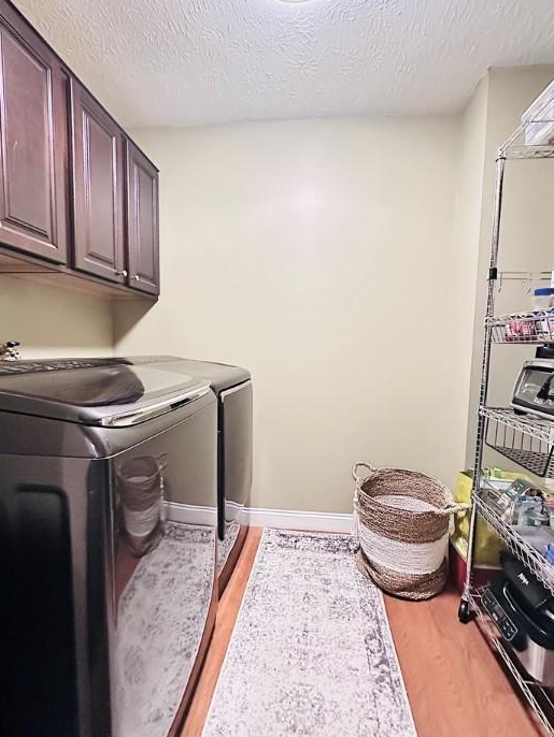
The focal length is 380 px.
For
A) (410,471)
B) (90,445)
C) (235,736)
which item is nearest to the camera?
(90,445)

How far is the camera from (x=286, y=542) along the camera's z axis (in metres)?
2.17

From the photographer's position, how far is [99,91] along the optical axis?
6.36 ft

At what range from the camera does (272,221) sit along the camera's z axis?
7.30 feet

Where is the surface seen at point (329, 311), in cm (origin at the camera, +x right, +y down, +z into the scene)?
(31, -34, 223)

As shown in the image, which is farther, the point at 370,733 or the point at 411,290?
the point at 411,290

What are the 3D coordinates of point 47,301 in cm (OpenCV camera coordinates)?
(-108, -32, 181)

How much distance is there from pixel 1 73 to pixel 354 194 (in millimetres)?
1625

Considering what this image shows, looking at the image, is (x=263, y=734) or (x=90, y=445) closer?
(x=90, y=445)

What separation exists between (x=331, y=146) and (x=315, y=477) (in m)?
1.91

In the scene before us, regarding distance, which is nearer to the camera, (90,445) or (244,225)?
(90,445)

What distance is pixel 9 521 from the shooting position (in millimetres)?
732

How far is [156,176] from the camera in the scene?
221 centimetres

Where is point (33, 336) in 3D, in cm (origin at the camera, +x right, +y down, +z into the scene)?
(-109, -14, 173)

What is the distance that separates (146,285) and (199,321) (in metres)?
0.37

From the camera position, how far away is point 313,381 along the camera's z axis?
7.44 feet

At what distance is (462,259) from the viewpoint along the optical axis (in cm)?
199

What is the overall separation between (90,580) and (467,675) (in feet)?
4.54

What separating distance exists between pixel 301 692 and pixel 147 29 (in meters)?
2.51

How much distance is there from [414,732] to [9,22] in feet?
7.79

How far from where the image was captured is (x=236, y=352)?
7.59 ft

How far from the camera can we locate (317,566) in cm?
193

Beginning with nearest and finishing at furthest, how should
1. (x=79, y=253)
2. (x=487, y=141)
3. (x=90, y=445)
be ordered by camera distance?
(x=90, y=445) < (x=79, y=253) < (x=487, y=141)
